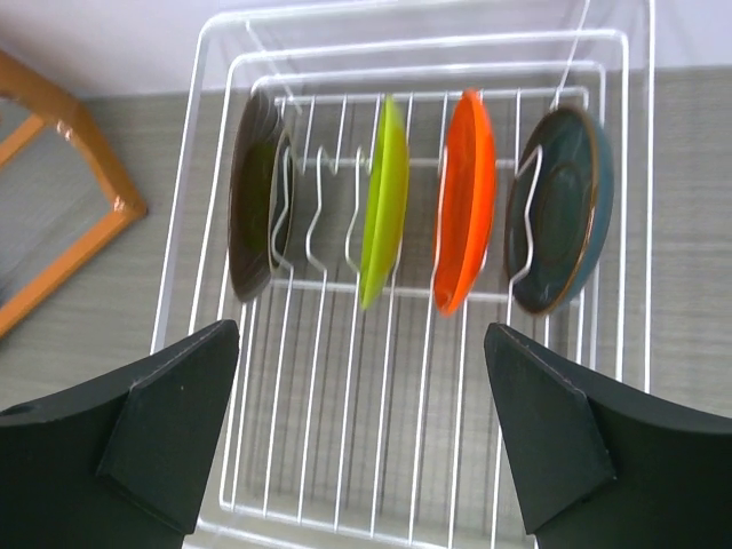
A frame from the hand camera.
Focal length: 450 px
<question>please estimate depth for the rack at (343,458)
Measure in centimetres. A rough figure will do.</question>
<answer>37 cm.</answer>
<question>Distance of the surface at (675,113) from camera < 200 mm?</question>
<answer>No.</answer>
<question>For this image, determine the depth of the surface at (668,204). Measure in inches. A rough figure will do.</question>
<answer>14 in.</answer>
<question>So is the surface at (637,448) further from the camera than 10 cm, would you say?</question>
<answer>No.</answer>
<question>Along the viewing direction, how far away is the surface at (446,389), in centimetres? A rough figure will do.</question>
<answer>36 cm.</answer>
